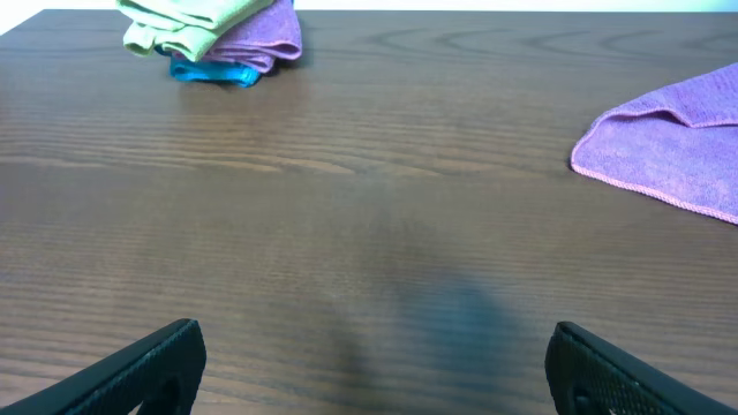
Guess how far point (90,214) is from the lens.
(A) 2252 millimeters
(B) 291 millimeters
(C) 575 millimeters
(D) 1138 millimeters
Answer: B
Tell me: point (567,129) or point (278,209), which is nearer the camera?
(A) point (278,209)
(B) point (567,129)
Answer: A
Compared with point (629,264), is point (13,157) farther from the camera?
(A) No
(B) Yes
Answer: B
Which one is closer up, point (209,325) or point (251,146)?
(A) point (209,325)
(B) point (251,146)
Answer: A
Measure the straight-line distance from point (13,157) to point (567,129).
(A) 83 millimeters
(B) 153 millimeters
(C) 281 millimeters
(D) 515 millimeters
Answer: D
